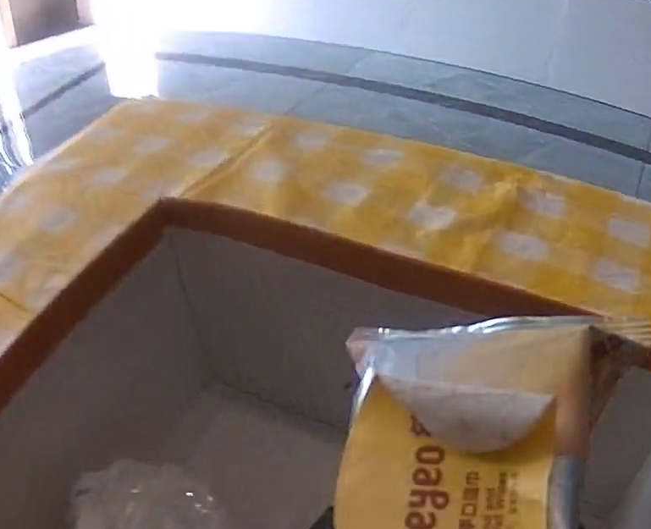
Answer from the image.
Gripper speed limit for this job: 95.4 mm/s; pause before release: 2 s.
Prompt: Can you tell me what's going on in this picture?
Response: A yellow packet with dark red lettering is held over an open box with pale inner walls, which is surrounded by a yellow and white checked covering.

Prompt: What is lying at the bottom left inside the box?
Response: A crumpled clear plastic item

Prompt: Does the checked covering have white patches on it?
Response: Yes, it has white patches on a yellow background.

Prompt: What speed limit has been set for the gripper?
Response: 95.4 mm/s

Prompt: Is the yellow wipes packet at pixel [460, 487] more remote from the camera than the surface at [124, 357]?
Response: no

